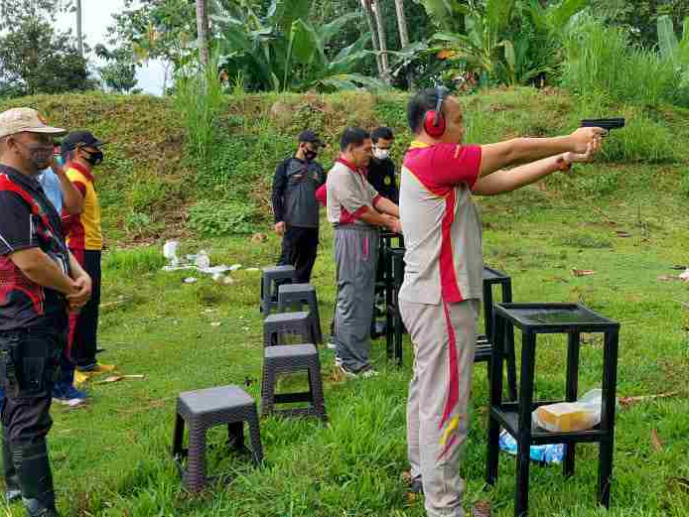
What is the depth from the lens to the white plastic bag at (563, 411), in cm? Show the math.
Opposite edges: (534, 424), (602, 401)
Physical size across the line of sight ≈ 32.3 cm
Apparent size = sqrt((602 - 534)^2 + (424 - 401)^2) = 72 px
Focal length ≈ 760 px
Depth = focal length * physical size / apparent size = 760 * 32.3 / 72 = 340.9 cm
